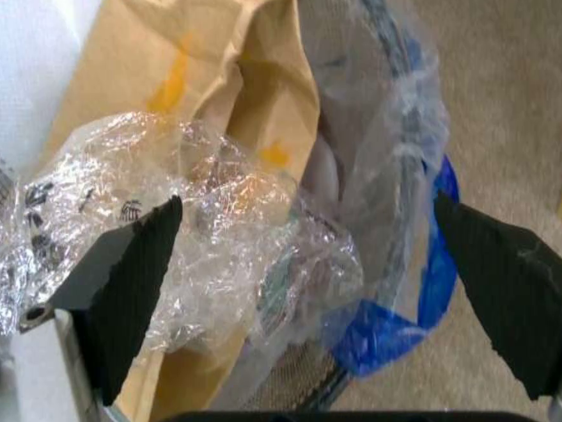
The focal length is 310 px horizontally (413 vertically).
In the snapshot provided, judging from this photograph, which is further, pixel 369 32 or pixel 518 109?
pixel 518 109

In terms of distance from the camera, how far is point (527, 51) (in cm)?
51.2

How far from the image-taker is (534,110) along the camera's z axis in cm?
48.2

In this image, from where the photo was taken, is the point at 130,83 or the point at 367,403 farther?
the point at 367,403

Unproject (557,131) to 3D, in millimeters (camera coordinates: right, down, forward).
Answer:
(423, -91, 469)

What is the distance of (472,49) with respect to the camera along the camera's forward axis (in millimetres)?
522

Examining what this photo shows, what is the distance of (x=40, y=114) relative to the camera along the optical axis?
0.166 m

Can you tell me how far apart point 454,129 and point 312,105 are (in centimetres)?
37.2

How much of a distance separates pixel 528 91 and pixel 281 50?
0.507m

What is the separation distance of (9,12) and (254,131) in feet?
0.435

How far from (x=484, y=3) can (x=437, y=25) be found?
9.4cm

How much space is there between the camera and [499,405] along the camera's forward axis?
1.247 feet

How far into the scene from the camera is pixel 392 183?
0.549 ft

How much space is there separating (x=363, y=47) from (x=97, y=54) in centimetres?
15.2

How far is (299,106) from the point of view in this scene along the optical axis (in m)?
0.215

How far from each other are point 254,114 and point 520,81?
19.94 inches

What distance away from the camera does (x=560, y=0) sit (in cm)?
53.2

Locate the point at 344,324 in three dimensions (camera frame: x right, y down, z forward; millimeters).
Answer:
(35, 46, 169)

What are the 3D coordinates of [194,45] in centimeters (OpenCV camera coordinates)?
(-4.9, -7.1, 17.8)

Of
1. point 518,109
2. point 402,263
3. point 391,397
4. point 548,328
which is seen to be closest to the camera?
point 548,328

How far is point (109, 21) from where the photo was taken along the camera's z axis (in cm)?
17.4

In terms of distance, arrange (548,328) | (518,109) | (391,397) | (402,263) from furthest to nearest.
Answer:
(518,109)
(391,397)
(402,263)
(548,328)

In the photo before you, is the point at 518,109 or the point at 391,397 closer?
the point at 391,397
